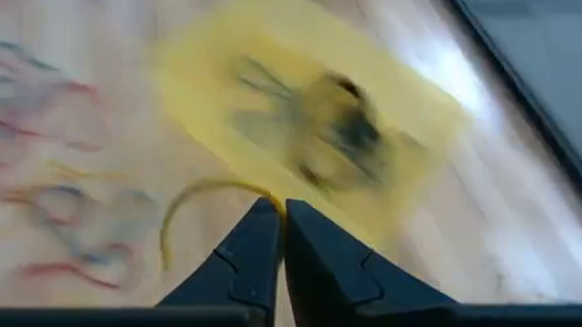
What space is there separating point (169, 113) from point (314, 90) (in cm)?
16.1

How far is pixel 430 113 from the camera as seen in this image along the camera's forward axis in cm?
45.0

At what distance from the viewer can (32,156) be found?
0.354m

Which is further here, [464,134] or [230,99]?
[464,134]

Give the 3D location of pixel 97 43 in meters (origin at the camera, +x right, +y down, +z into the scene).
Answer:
(-0.204, -0.127, 0.433)

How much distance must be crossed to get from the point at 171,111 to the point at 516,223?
359 millimetres

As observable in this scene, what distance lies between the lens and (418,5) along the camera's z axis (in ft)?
1.987

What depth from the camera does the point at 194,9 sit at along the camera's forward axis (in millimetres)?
494

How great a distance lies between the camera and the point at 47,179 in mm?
348

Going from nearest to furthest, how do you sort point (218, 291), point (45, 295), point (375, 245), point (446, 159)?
point (218, 291), point (45, 295), point (375, 245), point (446, 159)

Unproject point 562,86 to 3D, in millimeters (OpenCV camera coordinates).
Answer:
(1218, -349, 2050)

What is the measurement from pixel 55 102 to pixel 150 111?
0.089 m

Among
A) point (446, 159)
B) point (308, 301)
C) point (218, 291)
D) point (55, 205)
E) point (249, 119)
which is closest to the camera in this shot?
point (218, 291)

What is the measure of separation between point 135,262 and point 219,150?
0.121m

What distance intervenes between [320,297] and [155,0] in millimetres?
490

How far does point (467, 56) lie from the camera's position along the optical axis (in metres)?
0.575

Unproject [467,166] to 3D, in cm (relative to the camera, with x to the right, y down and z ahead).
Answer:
(18.6, 0.2, 48.0)

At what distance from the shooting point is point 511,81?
1.830ft

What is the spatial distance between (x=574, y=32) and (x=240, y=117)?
2.476 metres

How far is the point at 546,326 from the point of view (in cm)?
3.9

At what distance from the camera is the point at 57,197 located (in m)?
0.343

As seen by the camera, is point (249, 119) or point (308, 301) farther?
point (249, 119)

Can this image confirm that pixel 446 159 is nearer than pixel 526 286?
No
